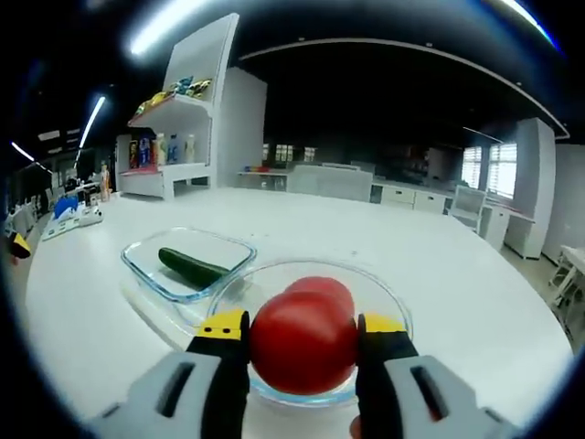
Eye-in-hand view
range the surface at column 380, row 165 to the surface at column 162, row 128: 341.9 cm.
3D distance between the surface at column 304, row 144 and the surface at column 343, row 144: 75.7 cm.
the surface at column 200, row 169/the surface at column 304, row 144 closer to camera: The surface at column 200, row 169.
